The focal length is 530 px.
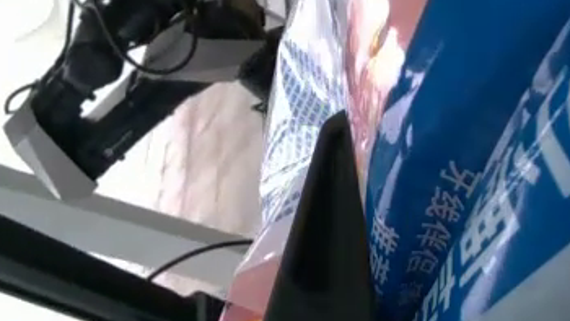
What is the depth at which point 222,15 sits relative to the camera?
46.0 centimetres

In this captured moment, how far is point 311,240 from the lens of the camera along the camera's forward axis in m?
0.083

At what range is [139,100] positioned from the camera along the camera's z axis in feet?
1.662

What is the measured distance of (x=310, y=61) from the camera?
4.79 inches

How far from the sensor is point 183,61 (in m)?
0.454

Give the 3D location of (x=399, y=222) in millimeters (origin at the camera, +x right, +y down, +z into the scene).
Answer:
(17, 9, 77)

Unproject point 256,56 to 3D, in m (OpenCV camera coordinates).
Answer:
(-0.024, -0.092, 0.476)

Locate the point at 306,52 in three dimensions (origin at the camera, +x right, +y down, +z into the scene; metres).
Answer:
(0.005, -0.025, 0.124)

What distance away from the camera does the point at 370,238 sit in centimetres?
8.0

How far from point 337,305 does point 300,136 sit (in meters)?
0.059

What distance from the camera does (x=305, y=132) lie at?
0.126 meters

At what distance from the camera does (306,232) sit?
0.084 metres

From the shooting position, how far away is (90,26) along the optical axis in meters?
0.470
